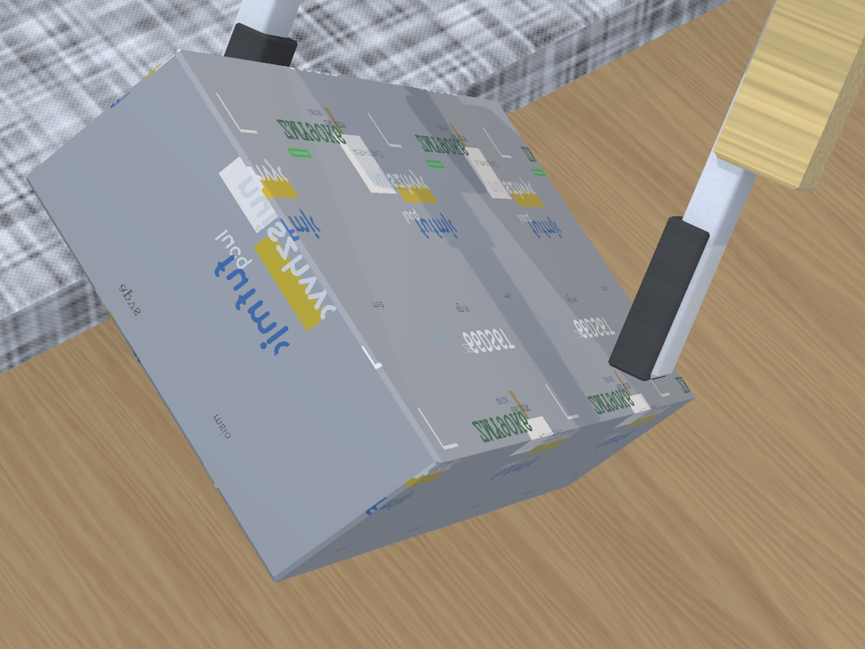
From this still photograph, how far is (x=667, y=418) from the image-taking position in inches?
57.52

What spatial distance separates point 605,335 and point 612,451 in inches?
1.55

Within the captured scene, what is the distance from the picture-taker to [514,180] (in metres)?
0.492

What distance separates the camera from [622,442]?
499 mm

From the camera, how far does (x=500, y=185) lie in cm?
48.1

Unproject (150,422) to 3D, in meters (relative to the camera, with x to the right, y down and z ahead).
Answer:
(-0.184, 0.064, 1.450)

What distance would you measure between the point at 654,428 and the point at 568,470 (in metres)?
0.977

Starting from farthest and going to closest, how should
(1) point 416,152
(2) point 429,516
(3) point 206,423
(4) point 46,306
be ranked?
1. (4) point 46,306
2. (1) point 416,152
3. (2) point 429,516
4. (3) point 206,423

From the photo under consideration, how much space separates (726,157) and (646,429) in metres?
0.108

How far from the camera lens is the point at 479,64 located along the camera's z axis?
777 mm

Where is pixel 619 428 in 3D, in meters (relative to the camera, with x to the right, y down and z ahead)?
(0.040, 0.022, 0.470)

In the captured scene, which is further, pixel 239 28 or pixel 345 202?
pixel 239 28

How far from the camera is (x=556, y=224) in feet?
1.634

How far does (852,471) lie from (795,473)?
38mm

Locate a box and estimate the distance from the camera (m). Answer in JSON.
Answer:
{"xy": [349, 300], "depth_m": 0.370}

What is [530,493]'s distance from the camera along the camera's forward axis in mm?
483

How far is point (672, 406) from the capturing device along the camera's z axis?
494 mm

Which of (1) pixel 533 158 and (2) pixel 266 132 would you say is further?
(1) pixel 533 158
